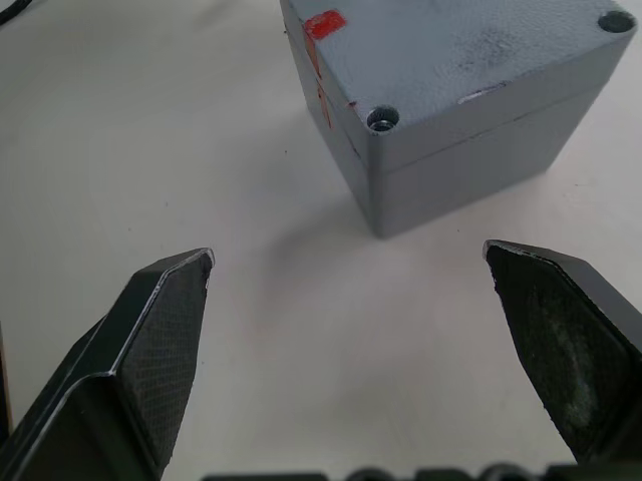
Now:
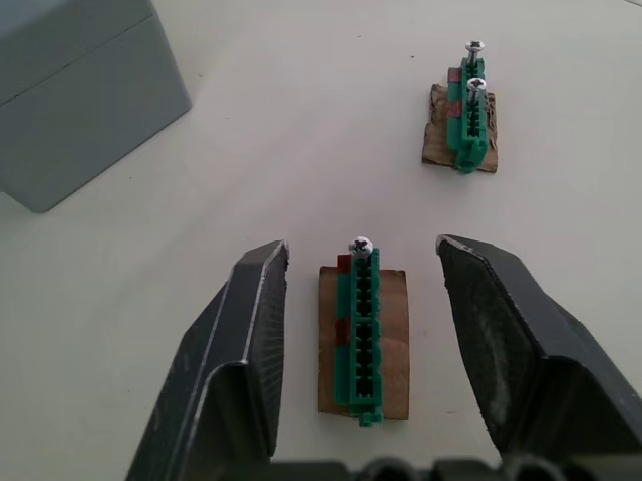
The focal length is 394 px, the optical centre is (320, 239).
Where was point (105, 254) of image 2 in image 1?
[426, 308]
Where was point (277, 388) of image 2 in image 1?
on the gripper
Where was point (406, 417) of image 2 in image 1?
moved
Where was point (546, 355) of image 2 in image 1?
on the gripper
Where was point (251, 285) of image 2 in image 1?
on the gripper
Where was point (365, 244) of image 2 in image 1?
moved
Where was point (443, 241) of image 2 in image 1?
on the gripper
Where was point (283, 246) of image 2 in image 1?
on the gripper
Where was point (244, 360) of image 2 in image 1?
on the gripper
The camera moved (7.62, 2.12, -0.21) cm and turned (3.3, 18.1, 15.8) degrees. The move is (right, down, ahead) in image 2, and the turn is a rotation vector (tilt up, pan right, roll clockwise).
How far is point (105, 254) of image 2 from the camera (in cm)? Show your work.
Same point in image 1: (426, 308)
Lens distortion: small
Corrected for the turn = (426, 308) rotated by (-3.3, -18.1, -15.8) degrees = (318, 314)
Disparity in x = 318 - 105 = 213 px
Pixels from centre = 318 - 320 = -2 px
Depth = (focal length * move right - pixels from centre * move ahead) / disparity = (394 * 7.62 - (-2) * (-0.21)) / 213 = (3002.28 - 0.42) / 213 = 3001.86 / 213 = 14.1 cm
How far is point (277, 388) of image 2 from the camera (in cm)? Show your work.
Same point in image 1: it moves with the camera, so can't triangulate
Estimated depth: about 7.5 cm
